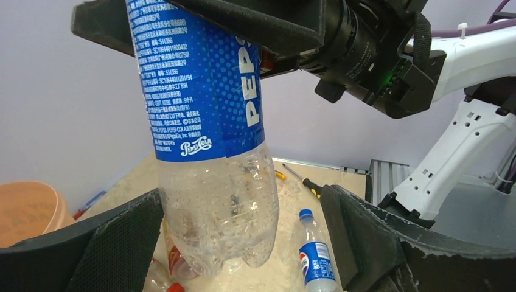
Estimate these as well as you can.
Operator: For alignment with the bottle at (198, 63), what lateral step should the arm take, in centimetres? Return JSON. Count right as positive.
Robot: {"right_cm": -1.6}
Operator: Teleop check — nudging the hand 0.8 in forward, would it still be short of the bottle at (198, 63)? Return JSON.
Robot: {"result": false}
